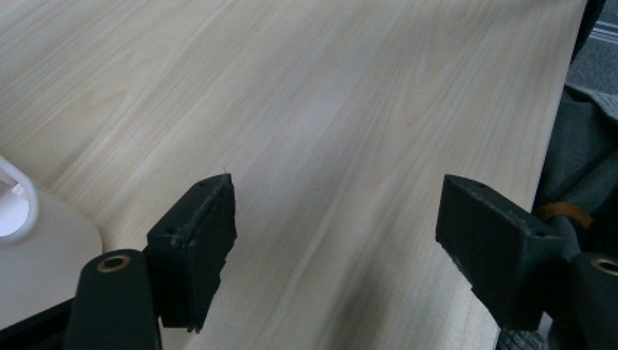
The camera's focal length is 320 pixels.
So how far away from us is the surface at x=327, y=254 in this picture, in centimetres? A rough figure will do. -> Estimated at 15 cm.
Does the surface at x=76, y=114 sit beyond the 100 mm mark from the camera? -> Yes.
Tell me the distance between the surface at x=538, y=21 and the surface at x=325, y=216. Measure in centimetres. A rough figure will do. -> I'd say 19 cm.
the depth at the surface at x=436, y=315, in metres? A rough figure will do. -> Depth: 0.13 m.
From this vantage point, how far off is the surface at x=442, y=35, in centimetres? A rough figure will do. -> About 20 cm from the camera.
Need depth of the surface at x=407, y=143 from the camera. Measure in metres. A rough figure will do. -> Its depth is about 0.17 m.
